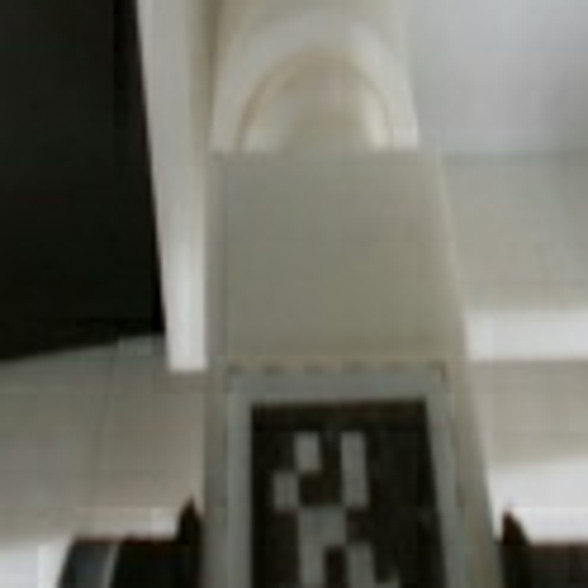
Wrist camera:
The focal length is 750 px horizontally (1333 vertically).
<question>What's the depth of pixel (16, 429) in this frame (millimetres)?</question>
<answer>163 mm</answer>
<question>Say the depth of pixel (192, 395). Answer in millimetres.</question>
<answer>163 mm</answer>
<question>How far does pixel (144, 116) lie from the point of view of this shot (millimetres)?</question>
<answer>149 mm</answer>
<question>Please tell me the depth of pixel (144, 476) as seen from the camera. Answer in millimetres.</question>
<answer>155 mm</answer>
